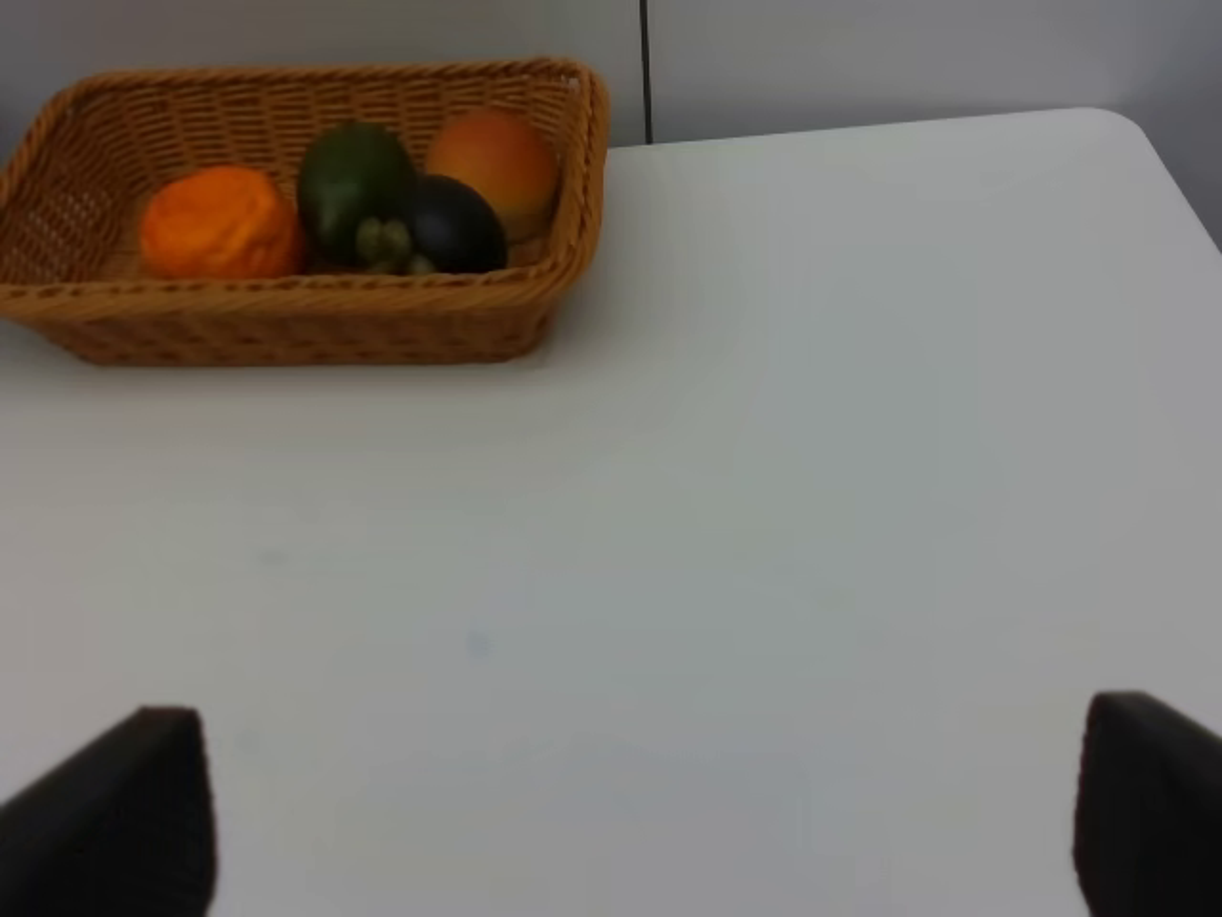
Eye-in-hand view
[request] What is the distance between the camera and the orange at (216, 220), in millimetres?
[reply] I'd say 537 millimetres.
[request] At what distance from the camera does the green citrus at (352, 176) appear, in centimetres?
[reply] It's about 55.8 centimetres away.
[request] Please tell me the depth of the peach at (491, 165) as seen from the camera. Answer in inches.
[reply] It's about 22.5 inches away.
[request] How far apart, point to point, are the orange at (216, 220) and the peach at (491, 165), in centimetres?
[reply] Estimated: 13.2 centimetres.
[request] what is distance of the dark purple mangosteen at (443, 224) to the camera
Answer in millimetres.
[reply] Somewhere near 519 millimetres.
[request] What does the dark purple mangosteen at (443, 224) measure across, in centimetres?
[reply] 4.2 centimetres, roughly.
